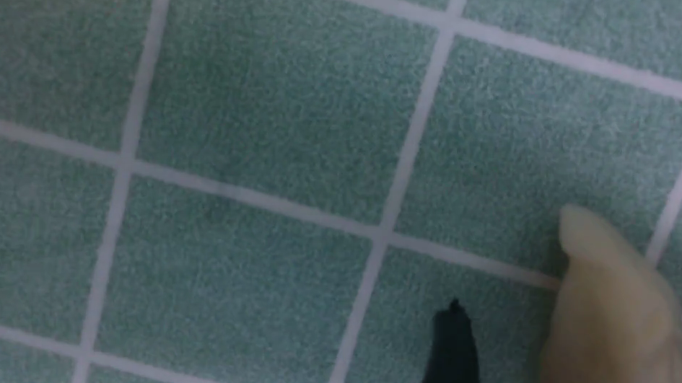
Input: How far is pixel <92, 78> from me, looking through this camera? Measure in cm. Round it. Number only.
Output: 13
Input: How far is pixel <413, 131> from me, looking through this camera? Measure in cm. Round it. Number only.
Output: 12
Input: How far is pixel <552, 264> from me, looking through this camera? Measure in cm. Round it. Number only.
Output: 13
Input: How far is pixel <299, 223> from me, looking through this camera? Measure in cm. Round it. Number only.
Output: 13
